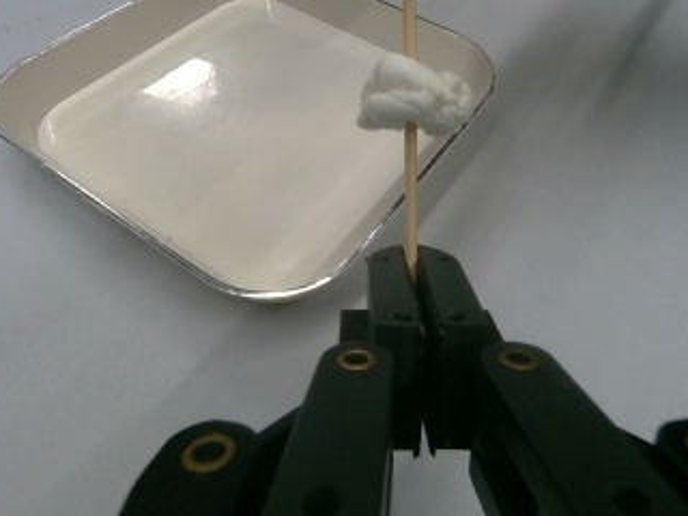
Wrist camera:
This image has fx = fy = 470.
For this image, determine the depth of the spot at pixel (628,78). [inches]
The depth is 8.6 inches.

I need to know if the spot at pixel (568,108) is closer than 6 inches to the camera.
nope

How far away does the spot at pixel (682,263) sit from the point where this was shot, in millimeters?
I'd say 161 millimeters.

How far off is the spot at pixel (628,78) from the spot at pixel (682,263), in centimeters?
My estimate is 10.5 centimeters.

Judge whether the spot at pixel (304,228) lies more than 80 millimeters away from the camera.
yep

